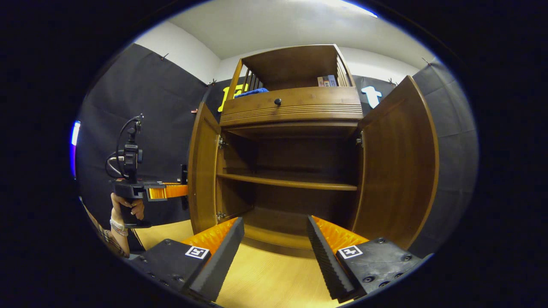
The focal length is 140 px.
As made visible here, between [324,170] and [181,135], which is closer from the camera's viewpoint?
[324,170]

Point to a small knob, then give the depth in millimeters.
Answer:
[277,101], 448 millimeters

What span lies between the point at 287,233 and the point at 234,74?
3.217ft

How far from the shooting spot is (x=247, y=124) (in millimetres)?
517

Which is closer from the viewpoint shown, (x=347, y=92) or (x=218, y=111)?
(x=347, y=92)

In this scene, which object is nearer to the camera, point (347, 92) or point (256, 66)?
point (347, 92)

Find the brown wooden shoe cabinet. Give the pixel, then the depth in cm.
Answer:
(295, 107), 44.1 cm

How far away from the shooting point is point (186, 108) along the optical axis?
3.105ft

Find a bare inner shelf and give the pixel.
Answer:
(287, 182)

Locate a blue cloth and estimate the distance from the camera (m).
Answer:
[252, 92], 0.553 m

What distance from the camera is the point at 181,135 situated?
3.072 ft

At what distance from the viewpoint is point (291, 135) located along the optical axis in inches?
25.08

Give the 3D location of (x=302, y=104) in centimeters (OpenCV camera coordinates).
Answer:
(9.6, -20.3, 43.2)

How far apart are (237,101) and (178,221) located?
1.09 metres

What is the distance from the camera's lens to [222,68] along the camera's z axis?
1.50 metres

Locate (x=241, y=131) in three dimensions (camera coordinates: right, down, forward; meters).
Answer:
(-0.145, -0.130, 0.589)

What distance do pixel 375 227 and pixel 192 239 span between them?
32.4cm

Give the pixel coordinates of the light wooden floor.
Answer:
[261, 278]

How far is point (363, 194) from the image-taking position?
30.2 centimetres

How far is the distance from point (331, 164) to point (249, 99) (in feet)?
1.82

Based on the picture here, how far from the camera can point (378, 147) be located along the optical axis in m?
0.24

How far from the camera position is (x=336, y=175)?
690mm
